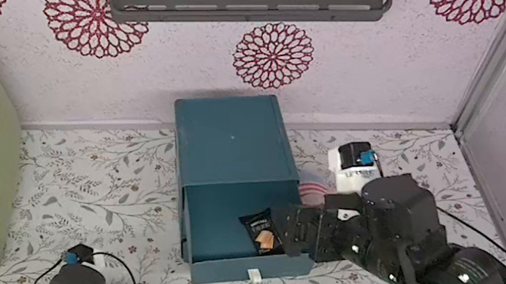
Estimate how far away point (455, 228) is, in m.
1.070
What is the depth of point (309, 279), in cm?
99.4
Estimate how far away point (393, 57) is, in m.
1.159
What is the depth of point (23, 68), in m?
1.164
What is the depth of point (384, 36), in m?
1.115
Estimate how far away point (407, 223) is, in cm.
53.5
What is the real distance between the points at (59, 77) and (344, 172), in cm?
73.2
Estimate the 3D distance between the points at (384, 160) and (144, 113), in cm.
54.6
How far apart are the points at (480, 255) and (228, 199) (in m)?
0.447
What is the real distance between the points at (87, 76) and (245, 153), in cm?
46.3
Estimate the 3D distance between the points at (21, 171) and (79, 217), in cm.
18.6
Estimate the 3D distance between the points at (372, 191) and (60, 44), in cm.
77.1
